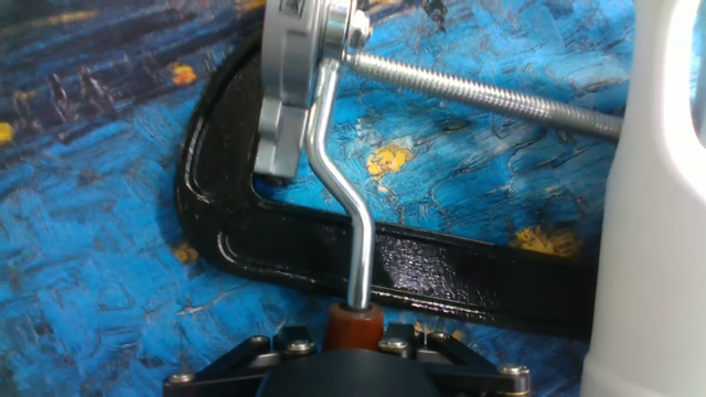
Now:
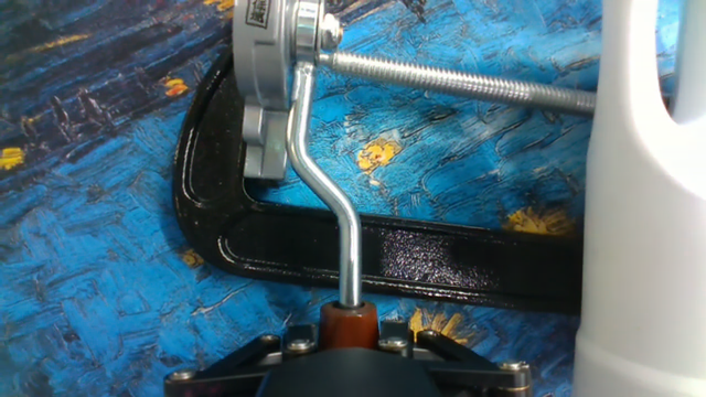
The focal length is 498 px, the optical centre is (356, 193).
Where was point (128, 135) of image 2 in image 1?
[129, 120]
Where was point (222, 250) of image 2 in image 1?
[221, 248]
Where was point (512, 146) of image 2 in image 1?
[524, 163]
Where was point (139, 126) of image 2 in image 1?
[141, 111]
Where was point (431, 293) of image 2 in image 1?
[434, 308]
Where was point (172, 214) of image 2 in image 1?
[170, 206]
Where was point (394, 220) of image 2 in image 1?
[404, 228]
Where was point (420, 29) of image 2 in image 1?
[440, 38]
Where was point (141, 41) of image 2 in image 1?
[152, 25]
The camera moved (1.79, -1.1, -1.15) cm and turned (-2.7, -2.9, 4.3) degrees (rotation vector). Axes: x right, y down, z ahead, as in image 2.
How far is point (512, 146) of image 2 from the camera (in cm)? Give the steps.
Match in image 1: (524, 163)
Lens distortion: small
Without the rotation = (524, 163) rotated by (2.7, 2.9, -4.3) degrees = (550, 125)
Parallax in x = 550 - 512 = 38 px
Pixels from centre = 550 - 356 = 194 px
Depth = (focal length * move right - pixels from centre * move ahead) / parallax = (498 * 1.79 - 194 * (-1.15)) / 38 = (891.42 - (-223.1)) / 38 = 1114.52 / 38 = 29.3 cm
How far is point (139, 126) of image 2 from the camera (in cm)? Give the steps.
Match in image 1: (141, 111)
Lens distortion: small
Without the rotation = (141, 111) rotated by (2.7, 2.9, -4.3) degrees = (162, 104)
Parallax in x = 162 - 139 = 23 px
Pixels from centre = 162 - 356 = -194 px
Depth = (focal length * move right - pixels from centre * move ahead) / parallax = (498 * 1.79 - (-194) * (-1.15)) / 23 = (891.42 - 223.1) / 23 = 668.32 / 23 = 29.1 cm
